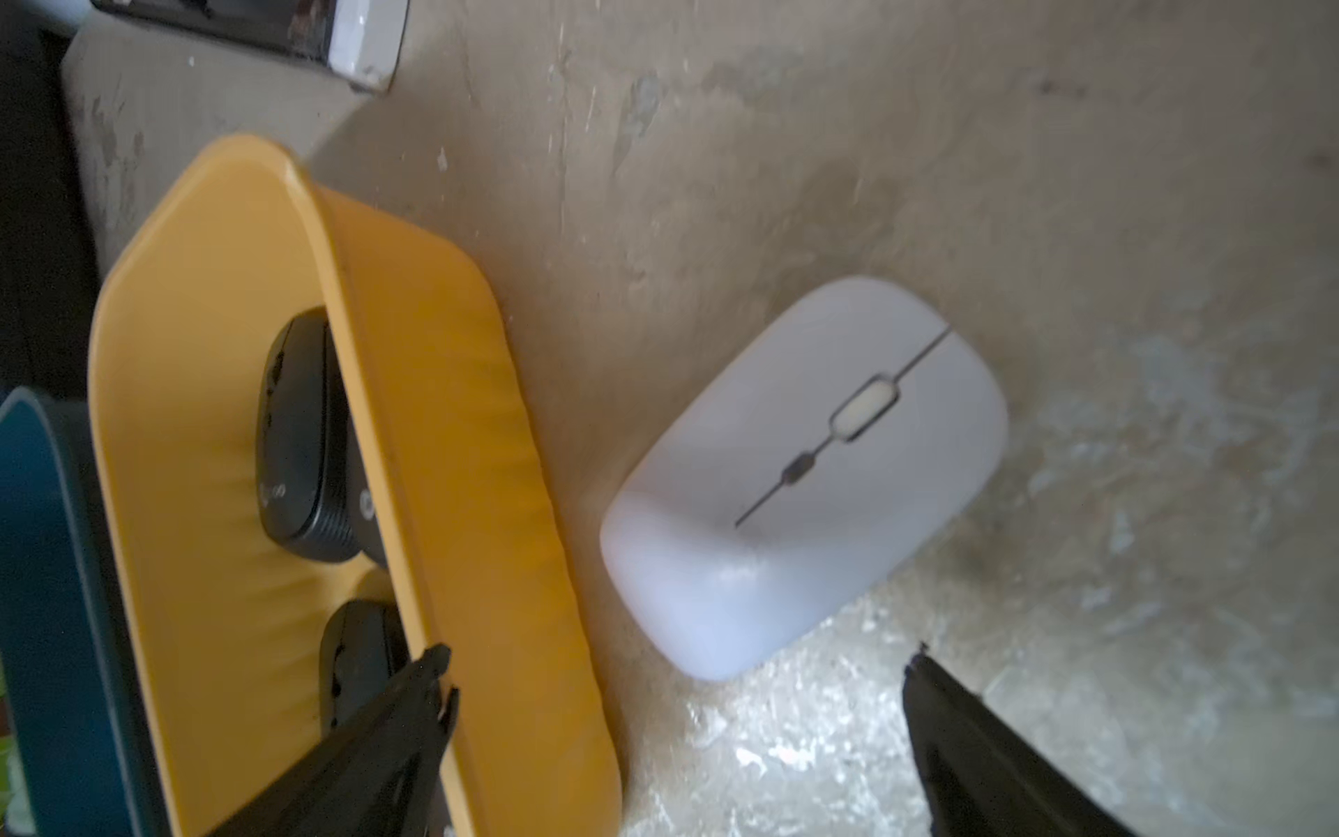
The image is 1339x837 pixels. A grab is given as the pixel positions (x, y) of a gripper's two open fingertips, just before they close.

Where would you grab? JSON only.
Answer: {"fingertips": [[680, 377], [887, 623]]}

